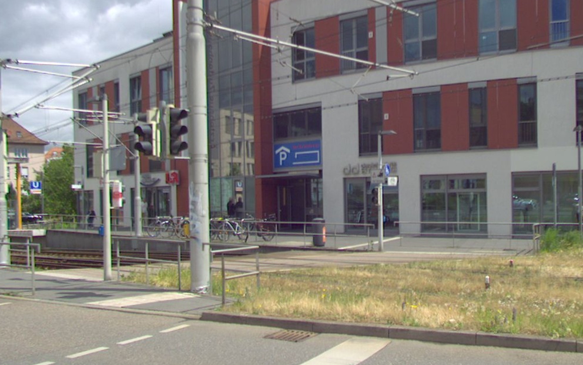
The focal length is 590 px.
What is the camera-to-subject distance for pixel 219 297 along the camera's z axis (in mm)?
10365

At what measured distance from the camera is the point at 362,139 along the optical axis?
28487 millimetres

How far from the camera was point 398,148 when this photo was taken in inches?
1071

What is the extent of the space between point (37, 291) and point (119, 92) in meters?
33.8

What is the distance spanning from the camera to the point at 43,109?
748 inches

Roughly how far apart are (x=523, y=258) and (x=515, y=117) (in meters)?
10.0

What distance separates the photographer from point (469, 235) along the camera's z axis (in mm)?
20930

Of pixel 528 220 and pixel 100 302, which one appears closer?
pixel 100 302

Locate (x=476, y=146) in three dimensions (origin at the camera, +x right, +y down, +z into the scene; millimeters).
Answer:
(8142, -1551, 25469)

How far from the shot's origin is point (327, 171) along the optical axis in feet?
96.7

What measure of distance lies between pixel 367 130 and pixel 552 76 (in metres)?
8.54

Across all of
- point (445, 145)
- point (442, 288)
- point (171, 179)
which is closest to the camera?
point (442, 288)

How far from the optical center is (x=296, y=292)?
33.6 feet

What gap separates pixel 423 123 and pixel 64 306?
66.1ft

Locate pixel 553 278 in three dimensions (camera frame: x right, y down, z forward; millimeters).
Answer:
(5245, 1866, 11476)

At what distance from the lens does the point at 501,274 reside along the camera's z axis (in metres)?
12.3

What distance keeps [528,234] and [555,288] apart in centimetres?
1582

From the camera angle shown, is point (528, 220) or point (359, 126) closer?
point (528, 220)

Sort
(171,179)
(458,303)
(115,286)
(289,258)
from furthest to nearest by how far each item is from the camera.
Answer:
(171,179)
(289,258)
(115,286)
(458,303)

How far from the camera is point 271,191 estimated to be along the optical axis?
1257 inches

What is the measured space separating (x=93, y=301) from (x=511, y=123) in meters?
20.0

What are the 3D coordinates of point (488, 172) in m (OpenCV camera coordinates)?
(8.56, -0.42, 25.09)

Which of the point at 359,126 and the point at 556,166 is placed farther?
the point at 359,126
